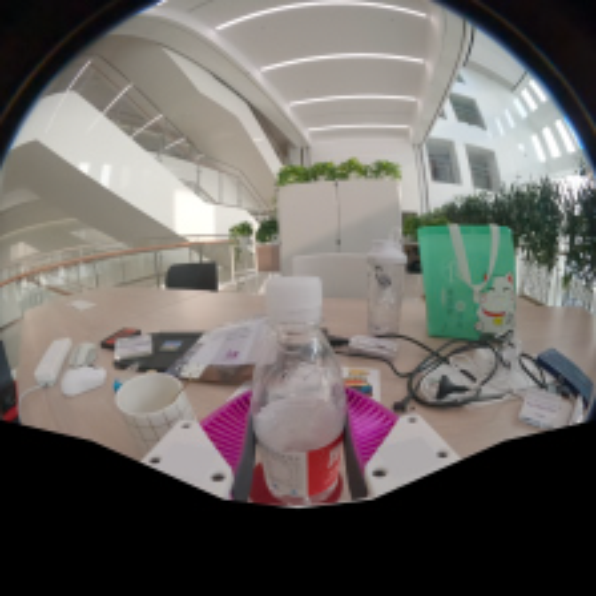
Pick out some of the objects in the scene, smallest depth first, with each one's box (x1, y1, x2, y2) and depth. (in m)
- white grid-patterned cup: [114, 372, 197, 452], 0.208 m
- green tote bag: [418, 226, 516, 341], 0.381 m
- black chair: [165, 263, 218, 293], 1.483 m
- green potted plant: [367, 160, 402, 181], 2.403 m
- green potted plant: [402, 210, 450, 242], 2.422 m
- green potted plant: [335, 157, 367, 181], 2.507 m
- green potted plant: [309, 162, 335, 181], 2.629 m
- green potted plant: [277, 165, 311, 186], 2.688 m
- green potted plant: [229, 221, 253, 247], 3.138 m
- green potted plant: [255, 216, 279, 271], 3.173 m

